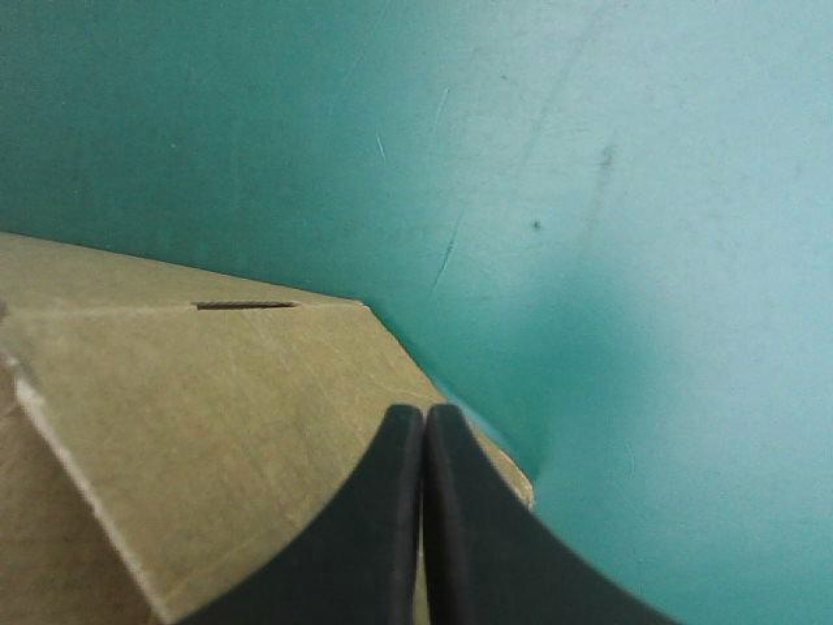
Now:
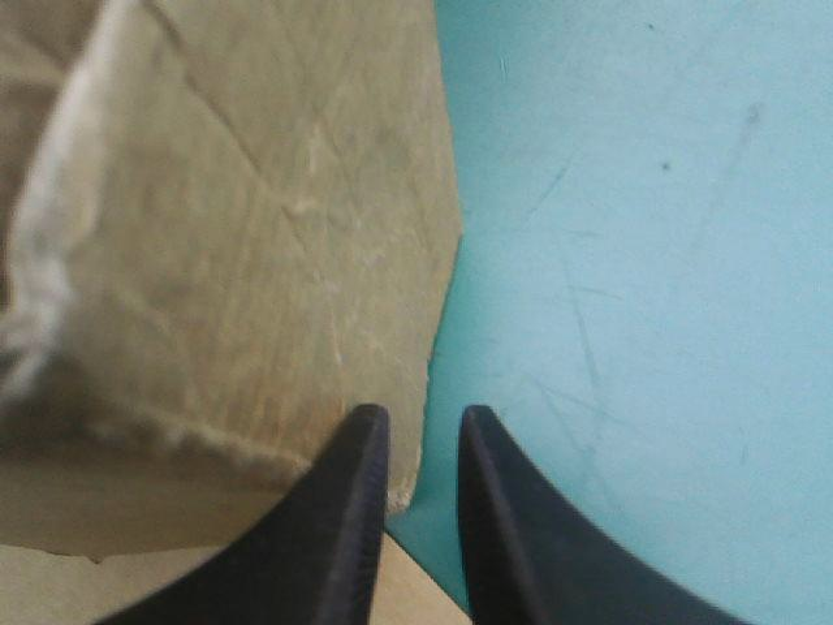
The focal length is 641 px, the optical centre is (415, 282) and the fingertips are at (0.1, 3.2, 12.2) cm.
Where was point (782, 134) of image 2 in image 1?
[635, 174]
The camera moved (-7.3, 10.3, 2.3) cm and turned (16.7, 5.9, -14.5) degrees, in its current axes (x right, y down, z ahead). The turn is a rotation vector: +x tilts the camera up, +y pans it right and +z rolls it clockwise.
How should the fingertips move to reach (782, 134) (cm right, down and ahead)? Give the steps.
Same point in image 1: (635, 174)
Lens distortion: small
Corrected for the turn = (635, 174) rotated by (-16.7, -5.9, 14.5) degrees = (561, 410)
Disparity in y = 410 − 134 = 276 px
Pixels from centre = 410 − 282 = 128 px
Depth = (focal length × move down − pixels from centre × move ahead) ÷ disparity = (641 × 10.3 − 128 × 2.3) ÷ 276 = (6602.3 − 294.4) ÷ 276 = 6307.9 ÷ 276 = 22.9 cm
Right of the camera = (x − centre x) × depth ÷ focal length = (782 − 415) × 22.9 ÷ 641 = 13.1 cm
Down from the camera = (y − centre y) × depth ÷ focal length = (134 − 282) × 22.9 ÷ 641 = -5.3 cm
From the fingertips = (right, down, depth) − fingertips = (13.1, -5.3, 22.9) − (0.1, 3.2, 12.2) = (13.0, -8.5, 10.7) cm
Between the fingers? no
